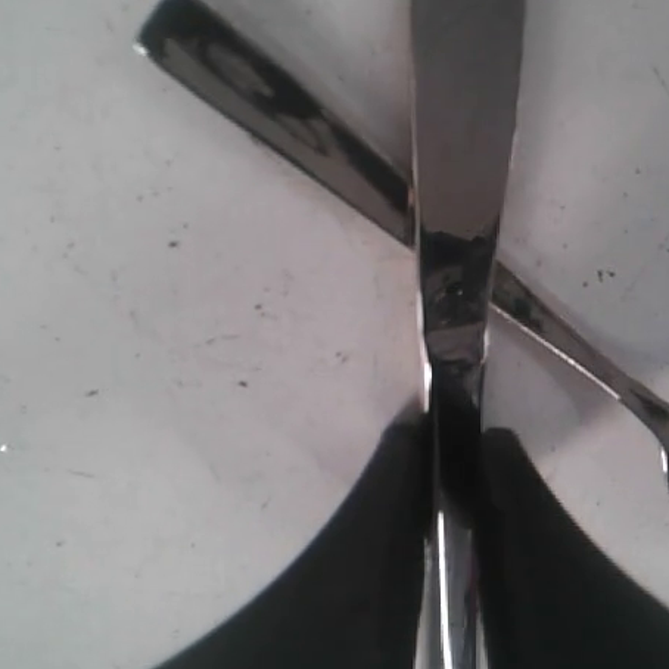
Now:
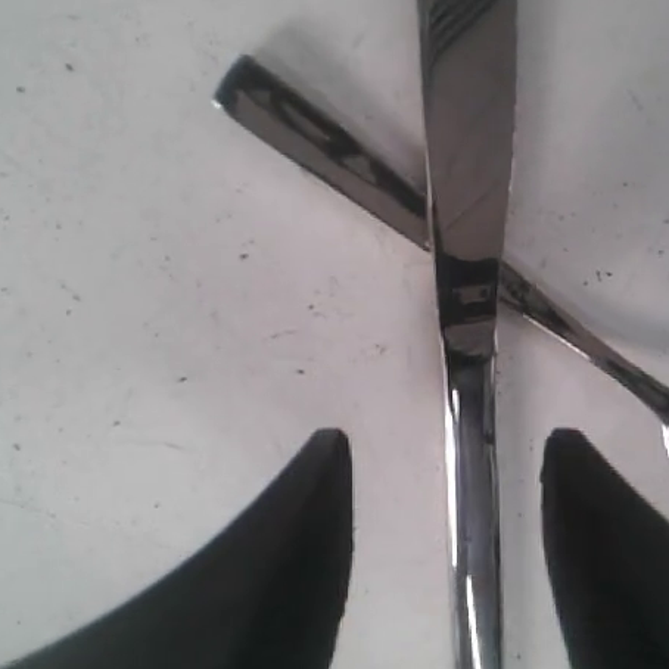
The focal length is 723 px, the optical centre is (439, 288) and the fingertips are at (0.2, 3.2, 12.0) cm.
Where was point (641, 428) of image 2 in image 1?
[635, 446]
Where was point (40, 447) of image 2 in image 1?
out of view
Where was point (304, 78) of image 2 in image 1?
[259, 22]
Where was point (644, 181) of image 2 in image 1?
[658, 169]
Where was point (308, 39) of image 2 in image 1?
out of view
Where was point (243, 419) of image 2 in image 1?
[170, 440]
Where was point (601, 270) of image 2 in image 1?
[604, 269]
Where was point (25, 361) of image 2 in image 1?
out of view
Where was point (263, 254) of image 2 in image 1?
[198, 241]
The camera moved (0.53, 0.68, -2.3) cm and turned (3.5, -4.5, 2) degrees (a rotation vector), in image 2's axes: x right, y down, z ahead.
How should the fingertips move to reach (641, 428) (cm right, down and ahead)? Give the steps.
In image 1: (635, 446)
Lens distortion: small
Without the rotation = (635, 446) rotated by (-3.5, 4.5, -2) degrees = (707, 489)
Disparity in x = 707 - 641 = 66 px
Pixels from centre = 707 - 439 = 268 px
Depth = (focal length * move right - pixels from centre * move ahead) / disparity = (723 * 0.53 - 268 * (-2.3)) / 66 = (383.19 - (-616.4)) / 66 = 999.59 / 66 = 15.1 cm
Right of the camera = (x - centre x) * depth / focal length = (641 - 439) * 15.1 / 723 = 4.2 cm
Down from the camera = (y - centre y) * depth / focal length = (428 - 288) * 15.1 / 723 = 2.9 cm
From the fingertips = (right, down, depth) - fingertips = (4.2, 2.9, 15.1) - (0.2, 3.2, 12.0) = (4.0, -0.3, 3.1) cm
Between the fingers? no
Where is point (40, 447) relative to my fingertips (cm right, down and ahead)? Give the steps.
In image 1: out of view, so can't triangulate
Depth: about 12.5 cm
Right of the camera = (x - centre x) * depth / focal length = (40 - 439) * 12.5 / 723 = -6.9 cm
Down from the camera = (y - centre y) * depth / focal length = (447 - 288) * 12.5 / 723 = 2.7 cm
From the fingertips = (right, down, depth) - fingertips = (-6.9, 2.7, 12.5) - (0.2, 3.2, 12.0) = (-7.1, -0.5, 0.5) cm
Between the fingers? no
